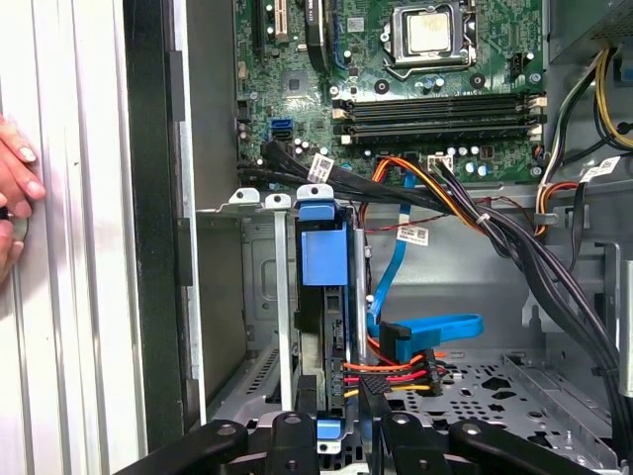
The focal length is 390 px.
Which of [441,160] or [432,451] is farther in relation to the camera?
[441,160]

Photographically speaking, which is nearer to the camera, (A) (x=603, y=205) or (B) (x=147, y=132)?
(B) (x=147, y=132)

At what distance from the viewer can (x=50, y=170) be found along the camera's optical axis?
37.3 centimetres

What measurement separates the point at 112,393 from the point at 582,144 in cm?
47.2

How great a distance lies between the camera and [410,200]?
26.6cm

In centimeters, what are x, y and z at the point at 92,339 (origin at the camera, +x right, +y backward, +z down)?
(-21.5, -37.5, 9.3)

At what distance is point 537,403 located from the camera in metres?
0.255

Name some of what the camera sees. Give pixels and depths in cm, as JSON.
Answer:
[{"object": "disk", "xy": [320, 267], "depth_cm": 18.8}]

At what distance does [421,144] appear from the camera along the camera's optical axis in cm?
31.1

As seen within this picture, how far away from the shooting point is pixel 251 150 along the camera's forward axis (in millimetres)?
329

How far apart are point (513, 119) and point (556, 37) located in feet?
0.240

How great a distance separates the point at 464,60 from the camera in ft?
1.009

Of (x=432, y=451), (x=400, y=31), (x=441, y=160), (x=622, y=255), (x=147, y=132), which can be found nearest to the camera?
(x=432, y=451)

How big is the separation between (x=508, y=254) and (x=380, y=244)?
108 mm

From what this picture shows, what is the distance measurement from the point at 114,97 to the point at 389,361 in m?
0.342

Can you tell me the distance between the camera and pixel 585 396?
0.857ft

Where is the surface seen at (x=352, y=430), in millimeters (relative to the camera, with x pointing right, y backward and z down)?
(19, -197, 95)

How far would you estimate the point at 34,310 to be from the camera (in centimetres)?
38.1
